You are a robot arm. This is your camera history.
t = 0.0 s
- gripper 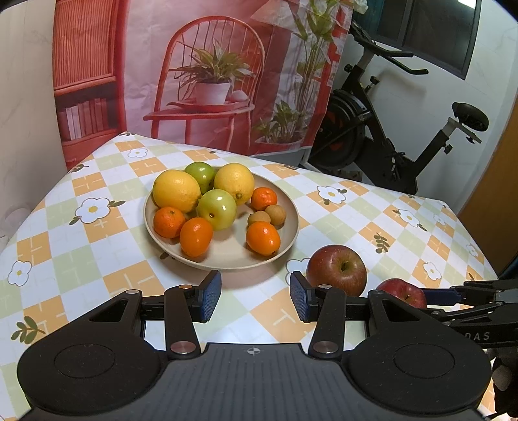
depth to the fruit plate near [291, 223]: 31 cm.
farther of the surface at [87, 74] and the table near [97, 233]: The surface at [87, 74].
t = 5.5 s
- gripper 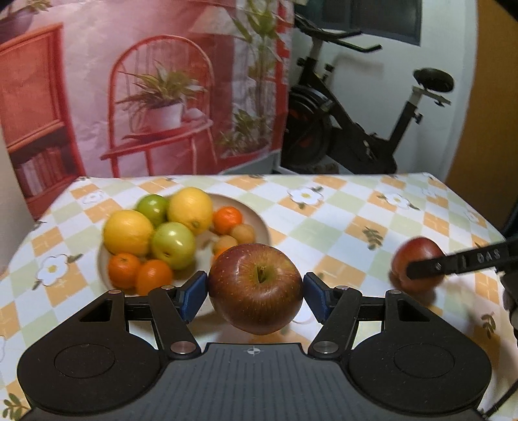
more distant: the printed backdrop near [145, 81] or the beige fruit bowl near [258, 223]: The printed backdrop.
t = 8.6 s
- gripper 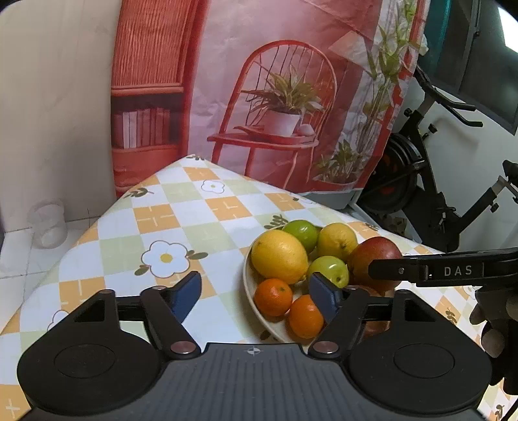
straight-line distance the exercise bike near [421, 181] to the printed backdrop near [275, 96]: 98 cm.
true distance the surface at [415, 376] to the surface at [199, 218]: 32 cm.
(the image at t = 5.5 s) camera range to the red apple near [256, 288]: 13 cm.
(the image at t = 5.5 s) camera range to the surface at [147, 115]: 68 cm.
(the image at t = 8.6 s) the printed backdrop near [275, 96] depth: 70 cm.
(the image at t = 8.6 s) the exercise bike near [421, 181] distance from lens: 111 cm.
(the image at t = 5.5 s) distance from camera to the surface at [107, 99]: 55 cm.
